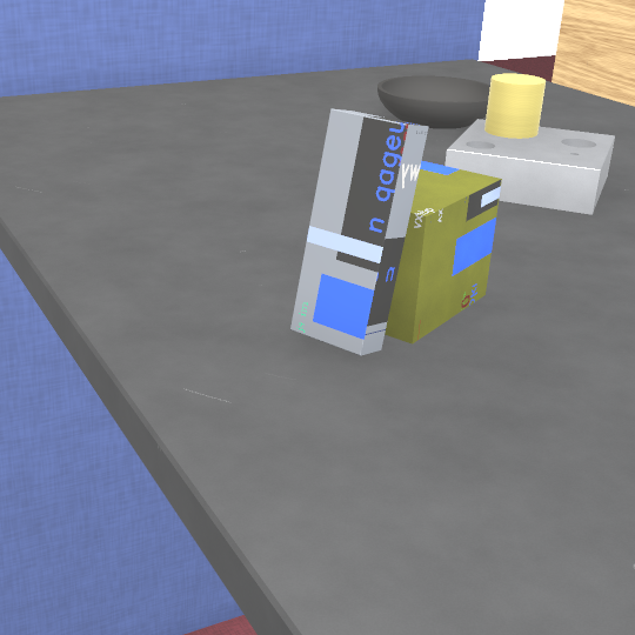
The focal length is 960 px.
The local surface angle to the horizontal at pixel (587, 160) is 0°.
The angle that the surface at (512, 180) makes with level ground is 90°.
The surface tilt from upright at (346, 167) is 13°.
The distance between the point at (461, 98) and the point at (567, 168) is 34.7 cm.
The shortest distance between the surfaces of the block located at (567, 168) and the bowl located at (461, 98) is 8.2 cm.
